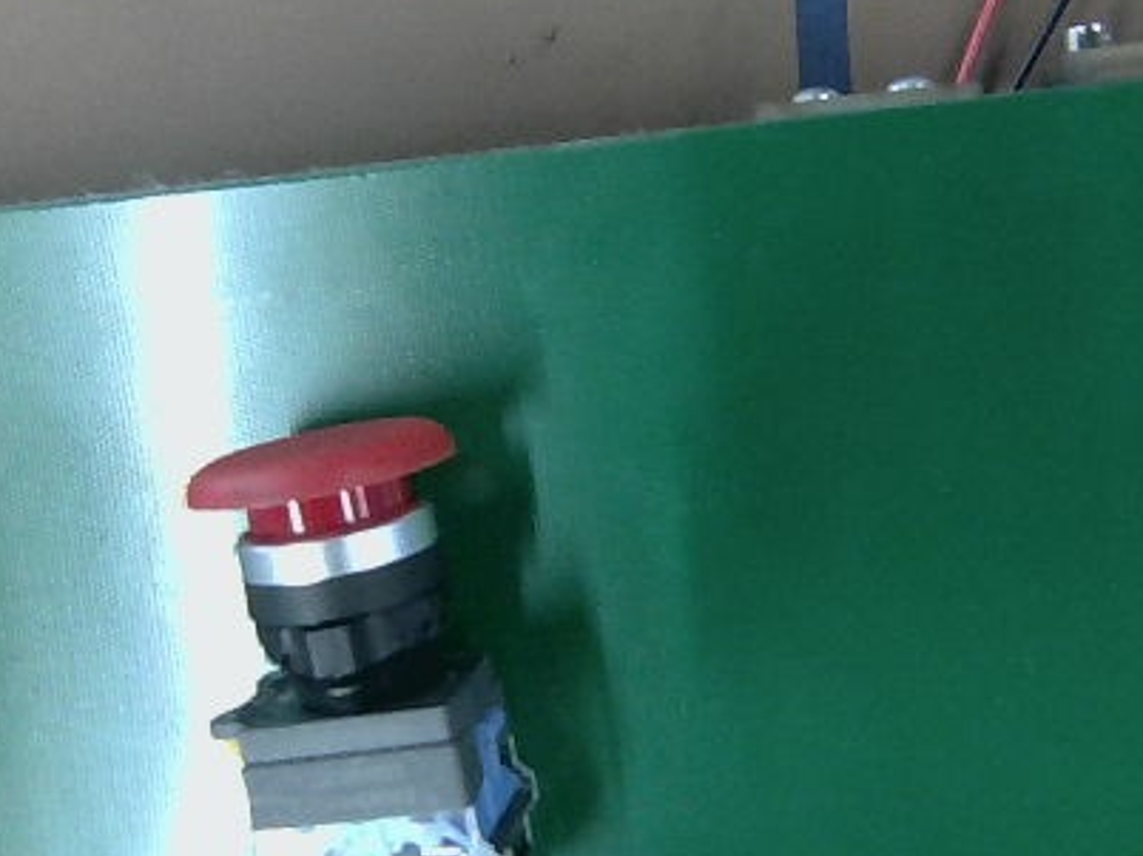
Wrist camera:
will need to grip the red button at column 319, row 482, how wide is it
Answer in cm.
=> Around 1.5 centimeters.
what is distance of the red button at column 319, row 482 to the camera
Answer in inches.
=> Around 7.3 inches.
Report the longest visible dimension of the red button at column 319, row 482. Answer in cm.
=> Around 3.6 centimeters.
